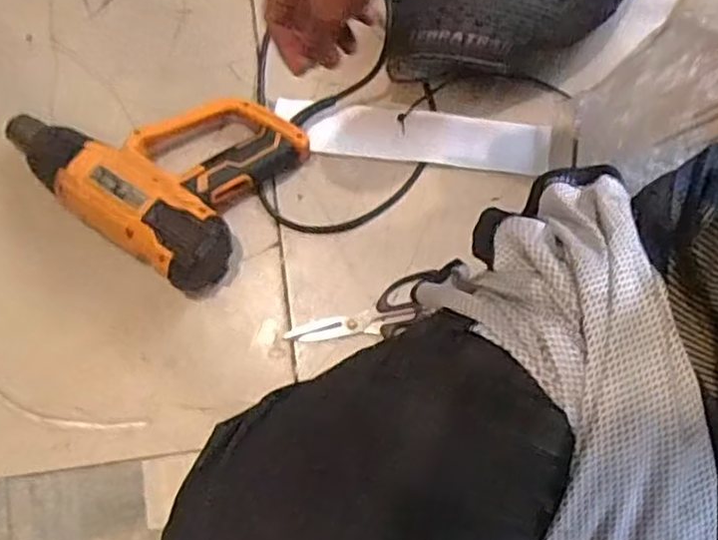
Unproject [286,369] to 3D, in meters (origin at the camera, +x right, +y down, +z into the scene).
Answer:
(-0.073, 0.101, 0.691)

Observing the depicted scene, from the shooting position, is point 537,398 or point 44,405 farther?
point 44,405

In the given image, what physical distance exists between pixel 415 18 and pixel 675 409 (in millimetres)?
440

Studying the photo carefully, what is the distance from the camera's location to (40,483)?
67.7cm

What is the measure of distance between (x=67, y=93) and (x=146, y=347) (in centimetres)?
29.8

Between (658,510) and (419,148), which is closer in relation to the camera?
(658,510)

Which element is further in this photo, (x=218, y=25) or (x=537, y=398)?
(x=218, y=25)

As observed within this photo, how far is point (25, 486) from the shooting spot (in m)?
0.676

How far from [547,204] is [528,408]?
0.542 ft

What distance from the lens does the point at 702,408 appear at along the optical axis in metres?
0.373

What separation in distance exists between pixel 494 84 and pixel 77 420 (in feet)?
1.853

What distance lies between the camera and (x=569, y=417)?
0.368 metres

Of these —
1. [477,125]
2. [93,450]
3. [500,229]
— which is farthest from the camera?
[477,125]

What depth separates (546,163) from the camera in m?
0.746

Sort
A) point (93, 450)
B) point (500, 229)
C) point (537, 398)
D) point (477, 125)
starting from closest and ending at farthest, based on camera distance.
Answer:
point (537, 398) < point (500, 229) < point (93, 450) < point (477, 125)

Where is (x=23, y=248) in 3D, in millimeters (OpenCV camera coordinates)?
(-350, -23, 723)

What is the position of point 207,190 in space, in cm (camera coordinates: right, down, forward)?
(-15.0, -7.9, 68.4)

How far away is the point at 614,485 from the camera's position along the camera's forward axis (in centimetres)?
37.1

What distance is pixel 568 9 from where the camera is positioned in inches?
26.14

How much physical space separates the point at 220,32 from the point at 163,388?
15.64 inches

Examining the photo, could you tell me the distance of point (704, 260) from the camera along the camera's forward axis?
350mm

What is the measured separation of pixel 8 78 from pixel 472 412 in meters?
0.651

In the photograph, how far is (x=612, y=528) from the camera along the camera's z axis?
0.375 m
